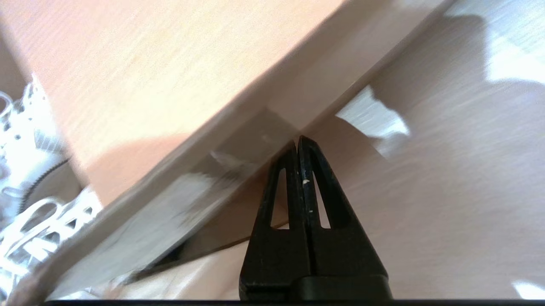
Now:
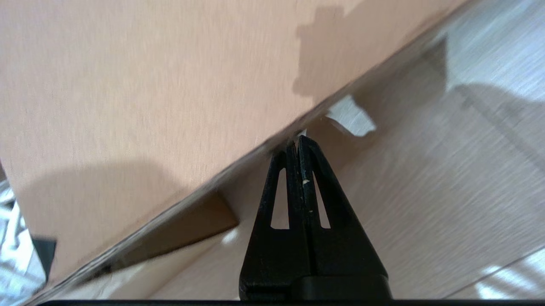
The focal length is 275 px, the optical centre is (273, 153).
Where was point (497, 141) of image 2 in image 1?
out of view
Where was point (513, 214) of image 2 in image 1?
out of view
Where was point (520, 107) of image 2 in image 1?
out of view
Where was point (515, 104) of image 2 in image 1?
out of view
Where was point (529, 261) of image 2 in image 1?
out of view
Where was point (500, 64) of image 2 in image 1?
out of view
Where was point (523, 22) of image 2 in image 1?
out of view
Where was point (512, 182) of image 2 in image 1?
out of view
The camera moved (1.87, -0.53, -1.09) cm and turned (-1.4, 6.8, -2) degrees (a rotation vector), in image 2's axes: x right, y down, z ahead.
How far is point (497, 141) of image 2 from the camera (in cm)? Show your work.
In image 1: out of view, so can't triangulate
Depth by eye ≈ 12.7 cm
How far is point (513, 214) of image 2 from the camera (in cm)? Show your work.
In image 1: out of view, so can't triangulate
Depth by eye ≈ 12.4 cm
